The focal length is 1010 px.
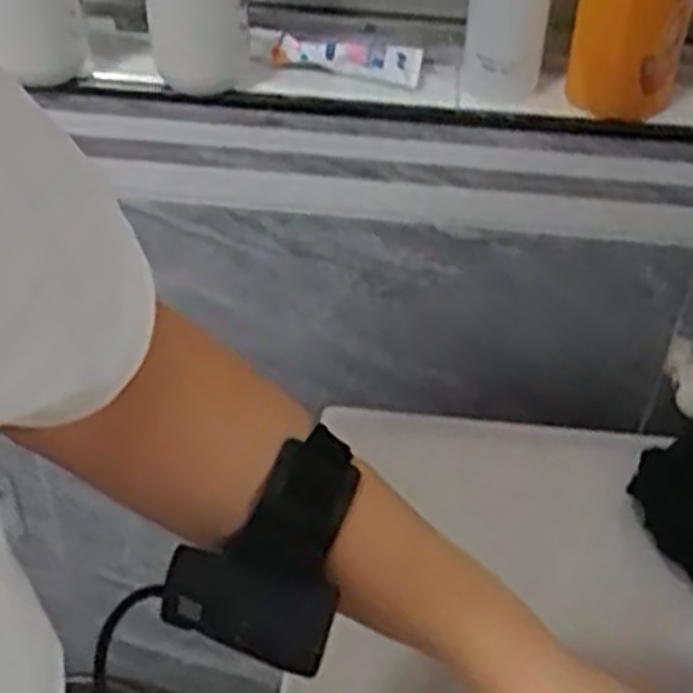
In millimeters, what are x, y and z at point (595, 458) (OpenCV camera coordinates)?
(186, 83, 745)

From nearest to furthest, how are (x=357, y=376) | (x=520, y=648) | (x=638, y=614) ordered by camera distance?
(x=520, y=648) → (x=638, y=614) → (x=357, y=376)

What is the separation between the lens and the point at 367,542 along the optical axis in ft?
1.429

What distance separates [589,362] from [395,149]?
332mm

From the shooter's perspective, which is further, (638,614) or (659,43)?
(659,43)

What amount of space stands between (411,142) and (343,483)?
40.2cm

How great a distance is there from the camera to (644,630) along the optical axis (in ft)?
2.265

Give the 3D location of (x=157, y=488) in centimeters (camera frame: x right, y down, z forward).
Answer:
(-8.0, 6.0, 43.7)

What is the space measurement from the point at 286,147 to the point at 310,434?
39.0 centimetres

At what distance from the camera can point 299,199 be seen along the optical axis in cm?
83.3

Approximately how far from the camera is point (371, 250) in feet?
2.882

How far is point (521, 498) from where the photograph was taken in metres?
0.737

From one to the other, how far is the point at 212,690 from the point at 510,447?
925 mm

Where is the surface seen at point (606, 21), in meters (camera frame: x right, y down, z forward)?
(0.202, -0.252, 0.764)

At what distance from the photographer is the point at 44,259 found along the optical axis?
0.366 metres

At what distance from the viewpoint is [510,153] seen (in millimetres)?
796

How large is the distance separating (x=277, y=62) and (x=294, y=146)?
0.218 feet

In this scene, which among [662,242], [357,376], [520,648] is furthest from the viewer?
[357,376]

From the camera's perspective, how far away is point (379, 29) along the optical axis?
0.821 meters

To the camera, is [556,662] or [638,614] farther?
[638,614]

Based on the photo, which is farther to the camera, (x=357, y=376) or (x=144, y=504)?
(x=357, y=376)

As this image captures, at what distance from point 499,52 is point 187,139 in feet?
0.823

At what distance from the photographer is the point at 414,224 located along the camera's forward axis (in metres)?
0.846
